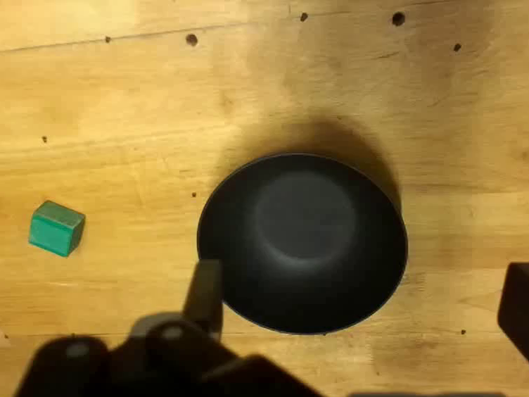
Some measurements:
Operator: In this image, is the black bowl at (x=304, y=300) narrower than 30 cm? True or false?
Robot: true
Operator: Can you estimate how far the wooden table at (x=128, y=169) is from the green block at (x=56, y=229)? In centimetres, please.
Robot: 9
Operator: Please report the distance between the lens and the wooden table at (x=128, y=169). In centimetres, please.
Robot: 50
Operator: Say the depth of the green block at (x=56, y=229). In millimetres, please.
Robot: 506
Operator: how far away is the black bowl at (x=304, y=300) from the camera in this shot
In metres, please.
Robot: 0.51
